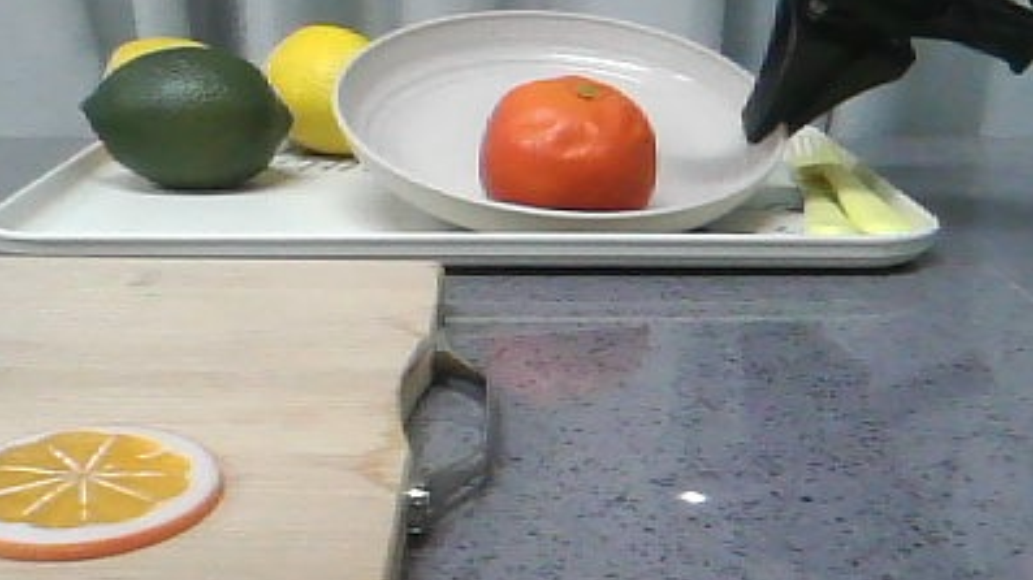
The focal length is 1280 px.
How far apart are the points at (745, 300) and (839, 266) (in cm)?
3.7
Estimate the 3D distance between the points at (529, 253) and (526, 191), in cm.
2.5
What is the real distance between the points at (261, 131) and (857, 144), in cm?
36.8
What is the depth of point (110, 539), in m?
0.25
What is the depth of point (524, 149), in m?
0.48
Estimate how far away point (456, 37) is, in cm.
62.0
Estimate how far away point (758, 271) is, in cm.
48.1
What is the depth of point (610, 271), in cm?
48.3
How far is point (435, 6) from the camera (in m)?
0.73
